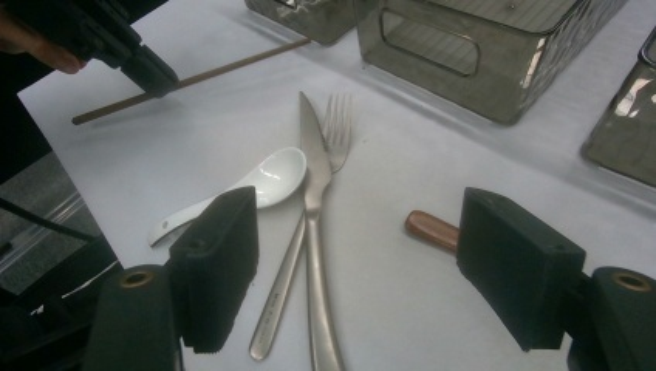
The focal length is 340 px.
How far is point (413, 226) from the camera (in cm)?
21.1
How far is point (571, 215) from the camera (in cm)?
20.3
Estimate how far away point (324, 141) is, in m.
0.263
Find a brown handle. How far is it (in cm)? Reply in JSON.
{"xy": [432, 229], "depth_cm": 20.8}
